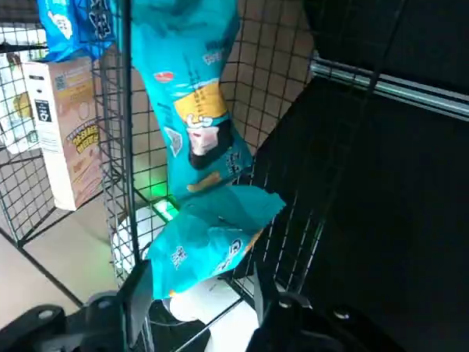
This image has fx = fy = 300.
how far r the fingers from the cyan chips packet Around 1.8 cm, I'd say.
